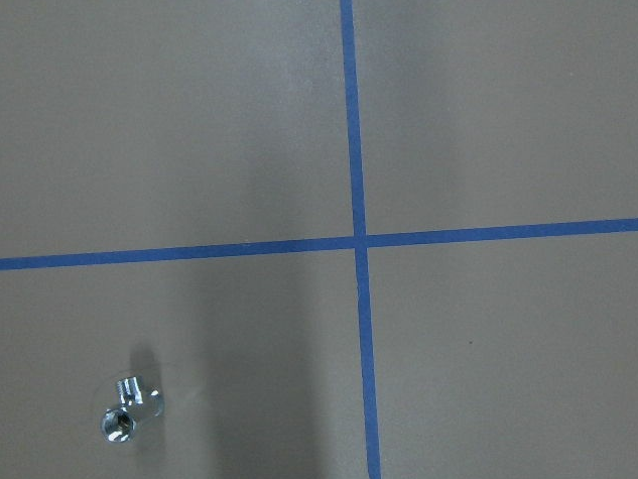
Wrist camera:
Estimate the true distance between the point at column 303, row 433 and the point at column 405, row 345.
Options: 111.7 centimetres | 23.6 centimetres | 10.8 centimetres | 51.3 centimetres
10.8 centimetres
Report the depth value at the point at column 138, row 201.
Options: 39.5 centimetres | 71.3 centimetres
39.5 centimetres
How far into the scene is the point at column 303, row 433, counting from the camera?
Options: 157.1 centimetres | 18.3 centimetres | 76.8 centimetres | 37.5 centimetres
37.5 centimetres
How far is the point at column 453, row 282 from me, looking through this camera?
Options: 37.4 centimetres | 25.4 centimetres
37.4 centimetres
